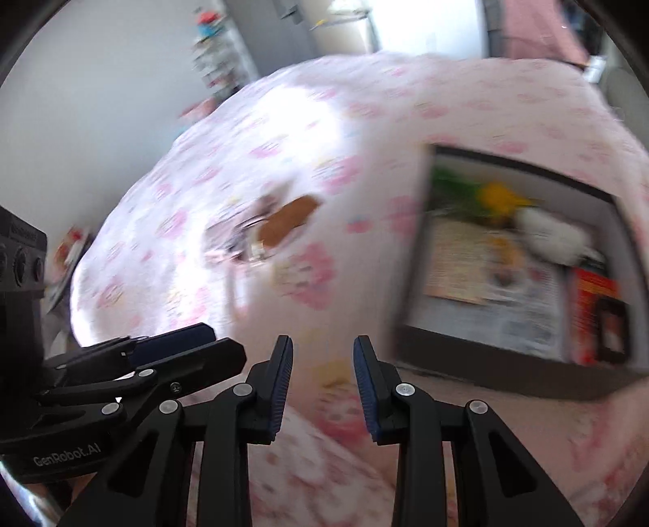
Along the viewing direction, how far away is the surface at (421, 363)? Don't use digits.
Twenty-two centimetres.

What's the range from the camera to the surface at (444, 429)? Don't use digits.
Seven centimetres.

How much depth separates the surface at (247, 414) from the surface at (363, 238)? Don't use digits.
Twenty-four centimetres.

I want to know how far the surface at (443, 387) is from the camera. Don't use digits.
Twenty-one centimetres.

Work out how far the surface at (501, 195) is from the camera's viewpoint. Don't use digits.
Twenty-four centimetres.

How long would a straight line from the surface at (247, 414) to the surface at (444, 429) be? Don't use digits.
Seven centimetres.

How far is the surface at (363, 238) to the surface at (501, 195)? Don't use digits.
Nineteen centimetres.

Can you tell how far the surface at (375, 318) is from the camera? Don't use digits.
Twenty-six centimetres.

